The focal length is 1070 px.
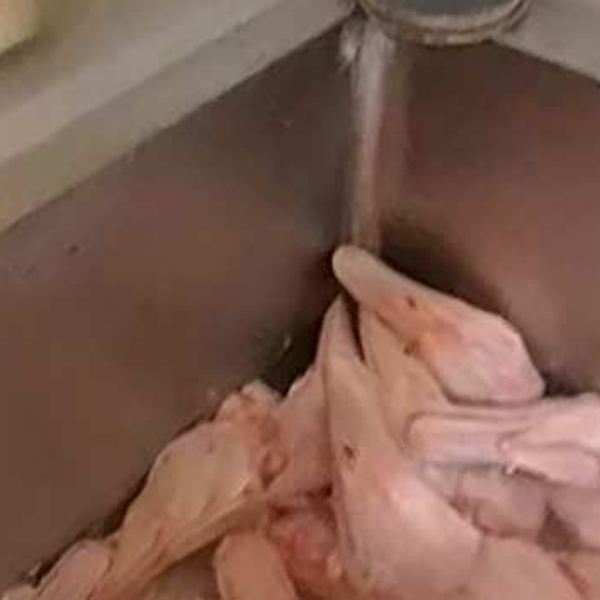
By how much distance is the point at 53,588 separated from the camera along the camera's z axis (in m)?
0.514

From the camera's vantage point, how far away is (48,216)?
1.356 ft

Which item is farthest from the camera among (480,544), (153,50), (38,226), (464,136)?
(464,136)

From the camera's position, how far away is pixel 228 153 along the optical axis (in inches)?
19.95

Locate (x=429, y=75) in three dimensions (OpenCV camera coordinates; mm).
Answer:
(70, -121, 575)

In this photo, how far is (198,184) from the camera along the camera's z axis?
19.56 inches

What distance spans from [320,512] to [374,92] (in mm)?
224

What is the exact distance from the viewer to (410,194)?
60.6 cm

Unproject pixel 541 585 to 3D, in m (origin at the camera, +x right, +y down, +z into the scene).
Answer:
(0.115, 0.135, 0.518)

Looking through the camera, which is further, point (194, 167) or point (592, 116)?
point (592, 116)

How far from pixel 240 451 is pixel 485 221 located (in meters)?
0.190

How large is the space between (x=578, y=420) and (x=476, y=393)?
0.056 meters

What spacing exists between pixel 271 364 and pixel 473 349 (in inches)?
4.54

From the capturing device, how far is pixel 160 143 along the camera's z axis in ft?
1.487

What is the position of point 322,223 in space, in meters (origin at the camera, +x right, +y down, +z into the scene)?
(0.012, -0.043, 0.601)

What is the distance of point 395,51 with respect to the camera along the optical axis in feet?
1.864

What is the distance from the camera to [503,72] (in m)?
0.571

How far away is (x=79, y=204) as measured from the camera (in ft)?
1.397

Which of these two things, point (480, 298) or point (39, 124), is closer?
point (39, 124)

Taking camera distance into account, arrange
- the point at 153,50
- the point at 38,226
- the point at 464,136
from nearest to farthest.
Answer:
the point at 38,226
the point at 153,50
the point at 464,136

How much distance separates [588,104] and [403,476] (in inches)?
8.72

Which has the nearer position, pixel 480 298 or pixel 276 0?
pixel 276 0

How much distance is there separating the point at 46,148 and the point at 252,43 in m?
0.123
